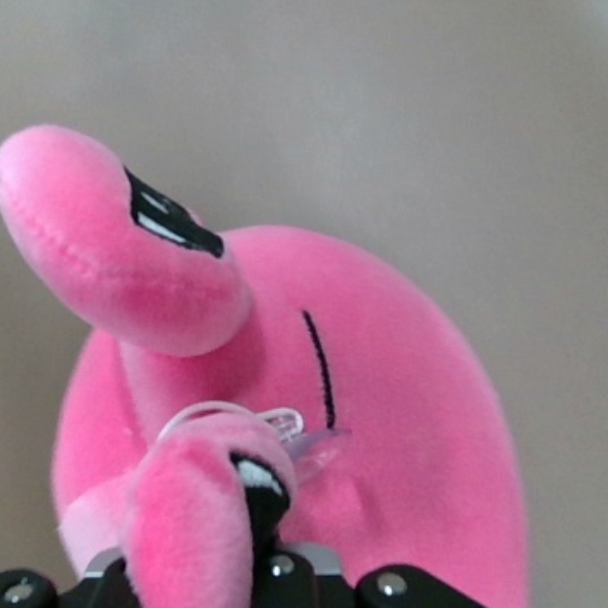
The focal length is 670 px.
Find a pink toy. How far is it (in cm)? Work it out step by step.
Location: (261, 320)
Edges: (61, 415), (465, 340)
Size in pixels = sqrt((465 - 61)^2 + (415 - 340)^2) = 411 px
Actual size ≈ 11.0 cm
Distance = focal length * actual size / size in pixels = 670 * 11.0 / 411 = 17.9 cm
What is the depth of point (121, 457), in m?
0.16
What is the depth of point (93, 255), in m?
0.12
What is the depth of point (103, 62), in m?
0.71
